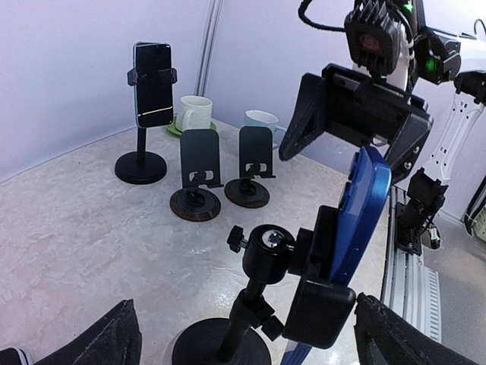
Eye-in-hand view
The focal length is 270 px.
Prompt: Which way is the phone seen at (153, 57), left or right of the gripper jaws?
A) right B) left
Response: B) left

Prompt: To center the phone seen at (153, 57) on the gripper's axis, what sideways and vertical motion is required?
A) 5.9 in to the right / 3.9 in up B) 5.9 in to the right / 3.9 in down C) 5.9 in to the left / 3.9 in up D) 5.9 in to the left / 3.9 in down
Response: C) 5.9 in to the left / 3.9 in up

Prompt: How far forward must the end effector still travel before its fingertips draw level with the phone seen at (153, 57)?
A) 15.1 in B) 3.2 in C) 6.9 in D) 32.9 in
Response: A) 15.1 in

